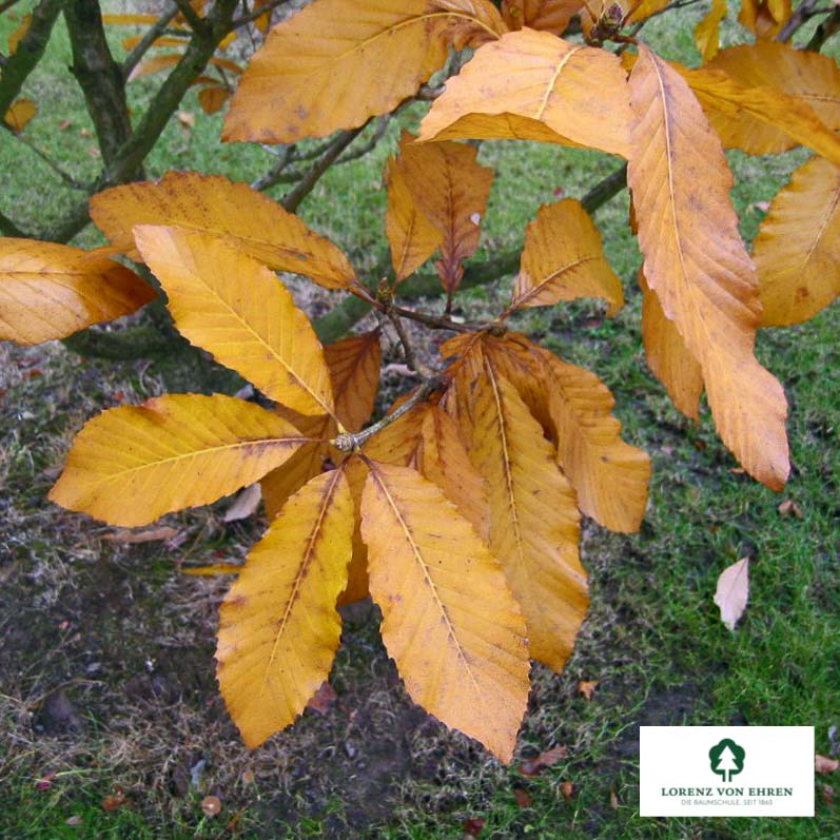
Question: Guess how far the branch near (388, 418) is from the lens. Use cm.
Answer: 60.0

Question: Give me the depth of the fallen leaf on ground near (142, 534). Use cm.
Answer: 105.3

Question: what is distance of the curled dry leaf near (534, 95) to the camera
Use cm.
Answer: 46.6

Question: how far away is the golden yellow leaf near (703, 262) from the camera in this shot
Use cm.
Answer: 49.5

